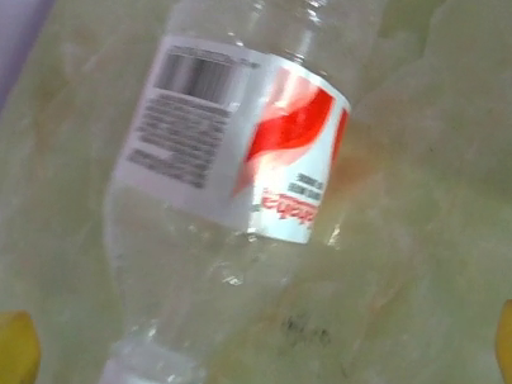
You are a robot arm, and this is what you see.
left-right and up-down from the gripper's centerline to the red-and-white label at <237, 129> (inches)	left by 0.3; up by 0.7
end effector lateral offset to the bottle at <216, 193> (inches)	left by 0.5
